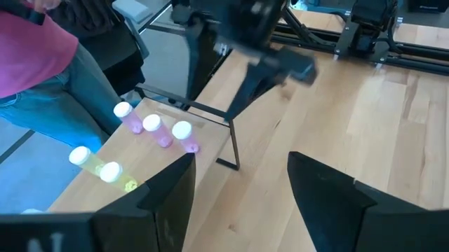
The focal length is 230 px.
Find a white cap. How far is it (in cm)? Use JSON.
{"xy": [181, 130], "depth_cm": 31.8}
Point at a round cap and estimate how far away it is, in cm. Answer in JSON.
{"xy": [80, 154], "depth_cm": 32.2}
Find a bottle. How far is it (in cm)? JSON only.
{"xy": [155, 126], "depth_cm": 33.2}
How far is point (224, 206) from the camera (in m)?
0.452
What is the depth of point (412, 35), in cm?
63.4
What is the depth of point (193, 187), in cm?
9.6
